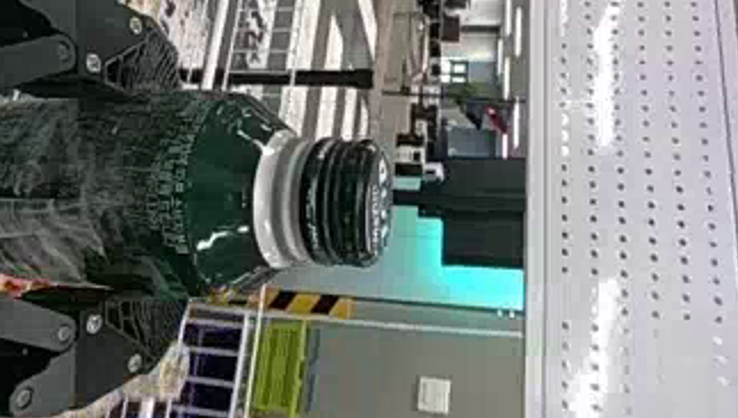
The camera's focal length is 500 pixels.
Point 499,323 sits 205 cm from the camera.
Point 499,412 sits 192 cm from the camera.
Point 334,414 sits 202 cm from the camera.
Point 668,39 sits 48 cm from the camera.
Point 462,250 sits 147 cm from the camera.
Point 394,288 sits 213 cm from the camera.
